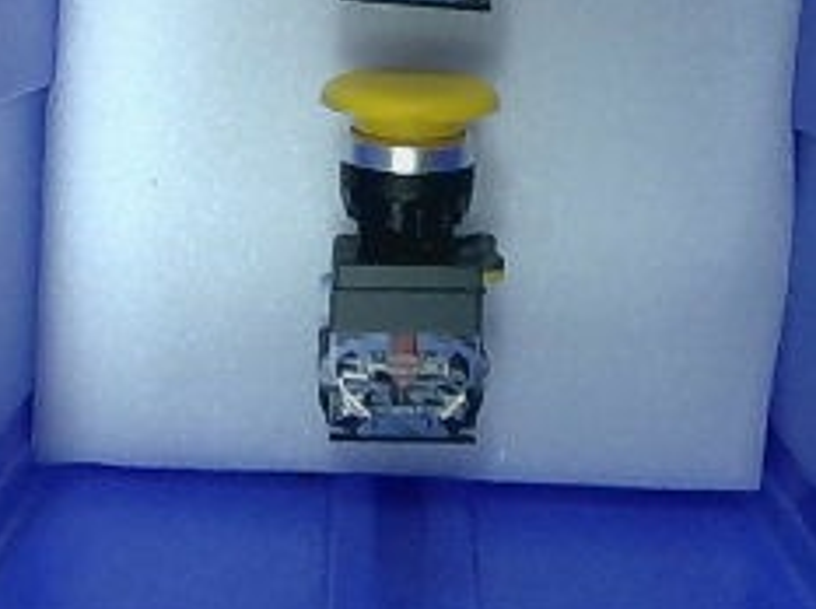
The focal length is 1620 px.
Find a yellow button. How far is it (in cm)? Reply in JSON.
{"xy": [397, 106], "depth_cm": 34.3}
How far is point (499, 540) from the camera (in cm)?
36.5
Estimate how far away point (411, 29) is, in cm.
37.1
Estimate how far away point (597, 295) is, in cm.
38.0
